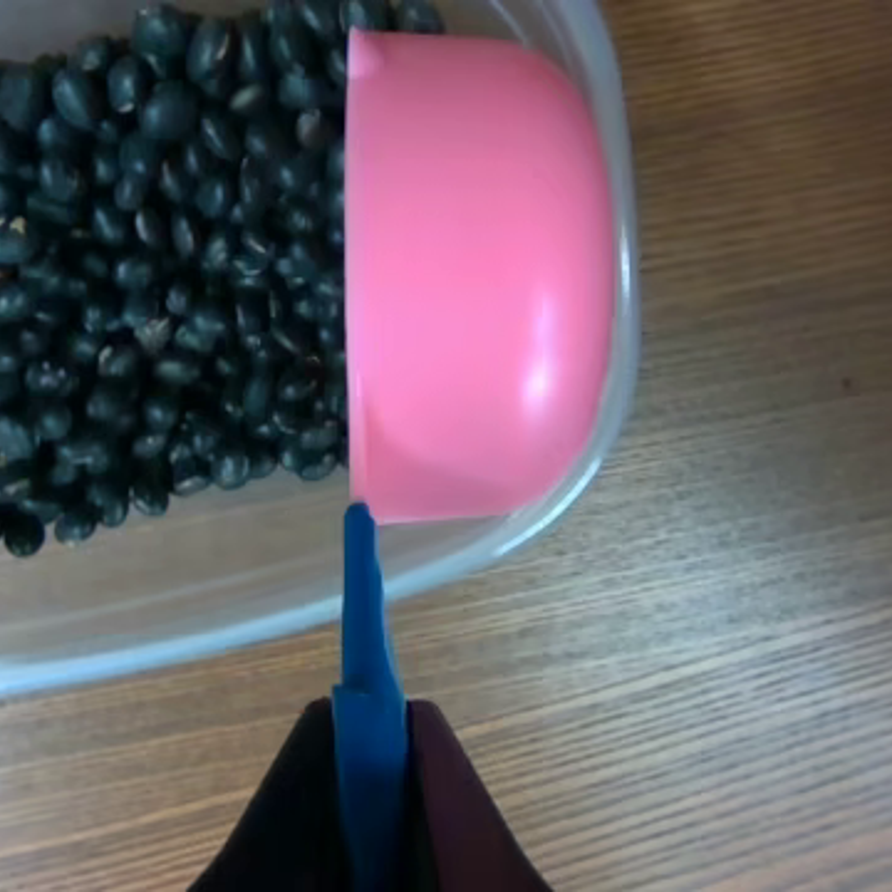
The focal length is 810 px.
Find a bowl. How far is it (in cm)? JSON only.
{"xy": [211, 581], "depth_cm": 22.4}
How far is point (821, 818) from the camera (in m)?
0.308
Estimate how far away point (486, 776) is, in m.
0.267
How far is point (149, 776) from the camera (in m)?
0.241
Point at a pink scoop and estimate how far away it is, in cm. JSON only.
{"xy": [479, 249], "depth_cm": 11.3}
